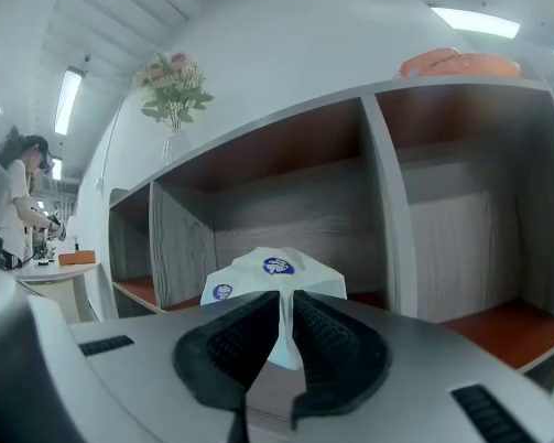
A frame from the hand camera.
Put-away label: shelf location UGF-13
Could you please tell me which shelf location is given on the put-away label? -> The shelf location given is UGF-13.
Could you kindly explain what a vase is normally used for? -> A vase is normally used for holding and displaying flowers.
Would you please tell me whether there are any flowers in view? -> Yes, there are flowers in view.
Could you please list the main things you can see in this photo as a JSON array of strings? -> ["black gripper fingers", "white item with blue oval logos", "shelving unit with open compartments", "vase of flowers", "orange item on top of the shelves", "person", "ceiling lights"]
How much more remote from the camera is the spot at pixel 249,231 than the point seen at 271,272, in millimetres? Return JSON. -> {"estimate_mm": 167}
